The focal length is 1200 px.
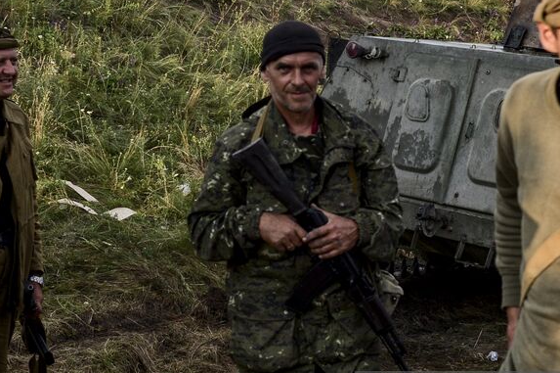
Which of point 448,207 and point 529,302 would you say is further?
point 448,207

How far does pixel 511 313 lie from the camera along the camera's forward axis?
2.95 metres

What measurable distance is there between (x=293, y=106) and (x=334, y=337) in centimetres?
82

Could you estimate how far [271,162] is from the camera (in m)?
4.12

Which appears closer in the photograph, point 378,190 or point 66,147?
point 378,190

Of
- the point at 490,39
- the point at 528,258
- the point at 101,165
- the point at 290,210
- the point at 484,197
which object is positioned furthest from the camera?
the point at 490,39

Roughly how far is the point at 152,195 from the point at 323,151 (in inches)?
214

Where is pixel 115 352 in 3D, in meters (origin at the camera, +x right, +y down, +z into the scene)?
(-0.95, 0.96, 7.04)

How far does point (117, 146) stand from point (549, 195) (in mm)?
8135

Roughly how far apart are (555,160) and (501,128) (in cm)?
27

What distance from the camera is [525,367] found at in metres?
2.67

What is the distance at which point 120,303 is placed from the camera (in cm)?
785

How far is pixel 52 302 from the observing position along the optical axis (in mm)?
7643

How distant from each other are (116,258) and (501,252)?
18.9 ft

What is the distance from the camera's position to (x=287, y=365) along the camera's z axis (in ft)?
13.7

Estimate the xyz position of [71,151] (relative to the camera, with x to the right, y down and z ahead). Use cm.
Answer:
(-175, -30, 1009)

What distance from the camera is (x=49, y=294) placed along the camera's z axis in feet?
25.5

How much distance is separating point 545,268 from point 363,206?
187cm

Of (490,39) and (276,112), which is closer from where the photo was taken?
(276,112)

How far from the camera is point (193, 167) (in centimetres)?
1046

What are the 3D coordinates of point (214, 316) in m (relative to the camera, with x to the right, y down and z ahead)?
(-0.44, 0.86, 8.06)

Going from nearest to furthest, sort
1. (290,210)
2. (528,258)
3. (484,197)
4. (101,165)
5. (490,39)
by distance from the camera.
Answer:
(528,258) → (290,210) → (484,197) → (101,165) → (490,39)

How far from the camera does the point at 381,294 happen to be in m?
4.55
